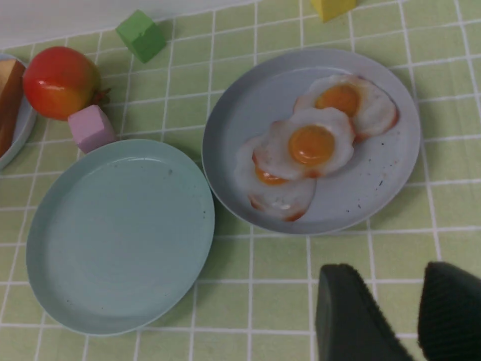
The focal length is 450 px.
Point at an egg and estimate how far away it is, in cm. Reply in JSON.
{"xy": [345, 93], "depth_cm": 40.9}
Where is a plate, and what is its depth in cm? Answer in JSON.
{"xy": [354, 192], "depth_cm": 37.9}
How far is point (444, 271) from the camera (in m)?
0.100
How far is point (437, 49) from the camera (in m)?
0.414
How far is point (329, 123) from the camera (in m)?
0.395
